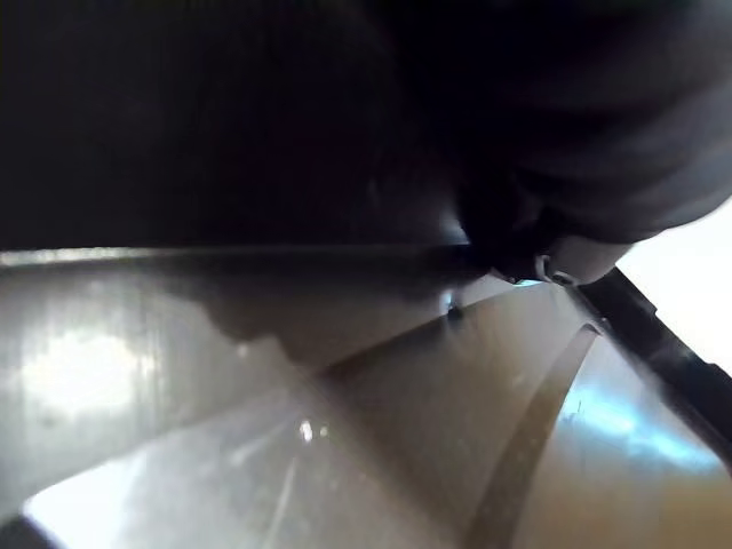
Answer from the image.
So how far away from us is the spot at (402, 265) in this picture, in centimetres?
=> Approximately 9.8 centimetres.
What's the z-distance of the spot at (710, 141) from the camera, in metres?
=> The camera is 0.067 metres from the spot at (710, 141).
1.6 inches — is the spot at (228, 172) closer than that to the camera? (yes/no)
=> No.
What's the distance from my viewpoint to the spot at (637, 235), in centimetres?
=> Maybe 9.1 centimetres.
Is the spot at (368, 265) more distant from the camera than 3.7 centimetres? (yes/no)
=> Yes.
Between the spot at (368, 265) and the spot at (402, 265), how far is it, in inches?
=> It's about 0.5 inches.
